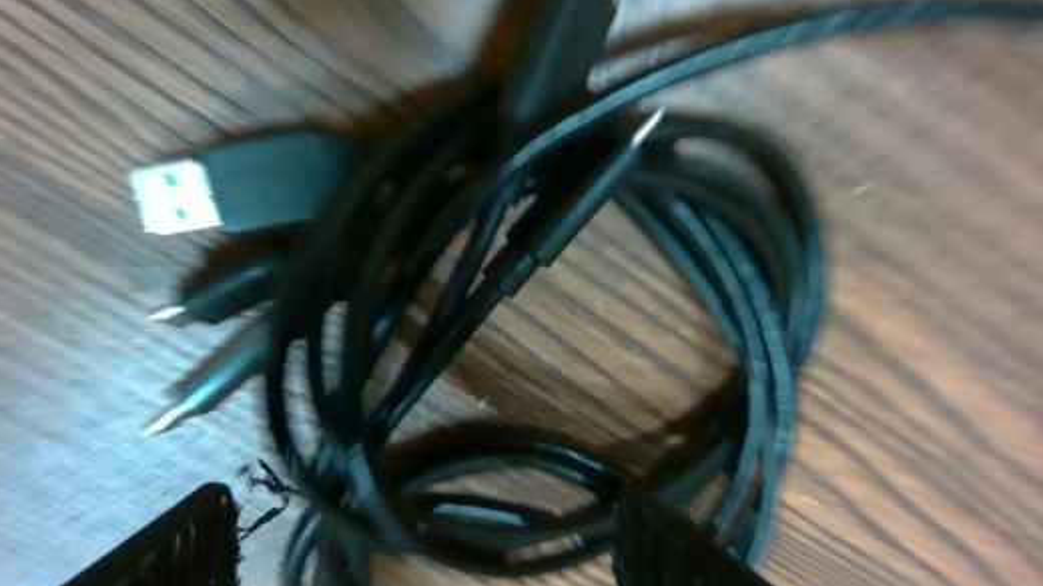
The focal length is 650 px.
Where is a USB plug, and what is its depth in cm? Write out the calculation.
Pixel: (175, 195)
Edge pixels: (136, 206), (355, 162)
Size in the image = sqrt((355 - 136)^2 + (206 - 162)^2) = 223 px
True size ≈ 4.3 cm
Depth = focal length * true size / size in the image = 650 * 4.3 / 223 = 12.5 cm
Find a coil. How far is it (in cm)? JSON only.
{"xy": [554, 334], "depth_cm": 13.7}
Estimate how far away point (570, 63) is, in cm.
10.6
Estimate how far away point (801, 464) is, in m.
0.153
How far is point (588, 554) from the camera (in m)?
0.144
